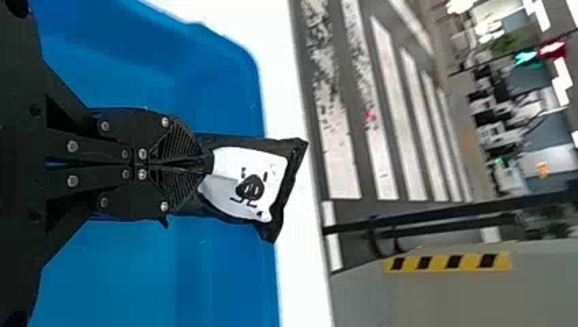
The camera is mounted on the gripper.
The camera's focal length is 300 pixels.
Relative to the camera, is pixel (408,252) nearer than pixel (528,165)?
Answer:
Yes.
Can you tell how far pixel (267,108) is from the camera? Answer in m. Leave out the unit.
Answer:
0.44
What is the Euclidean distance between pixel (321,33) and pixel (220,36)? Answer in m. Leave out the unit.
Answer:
2.32
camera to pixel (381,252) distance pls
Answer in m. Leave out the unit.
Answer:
2.17
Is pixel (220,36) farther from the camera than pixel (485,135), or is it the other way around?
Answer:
pixel (485,135)
